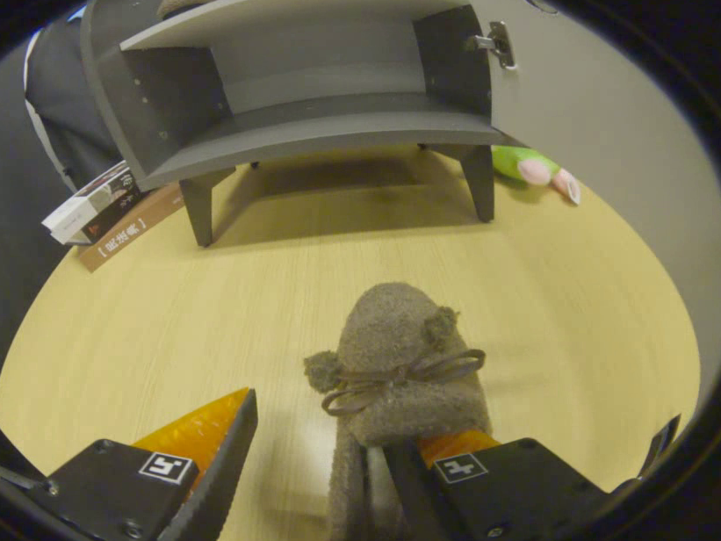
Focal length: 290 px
Let me know the depth of the point at (88, 259). In centimeters, please. Digits only.
12.5

Based on this photo, what's the distance between the point at (126, 130) and the point at (88, 259) in centimeters? Digits only.
11.7

Relative to the point at (126, 130), how far back does the point at (118, 188) sit in centimeters? Digits only.
6.4

Find the distance between the point at (108, 276) and the camera. In centimeters, please. Digits only.
12.6

please estimate depth for the point at (202, 236)
In centimeters, please. Digits only.
12.9

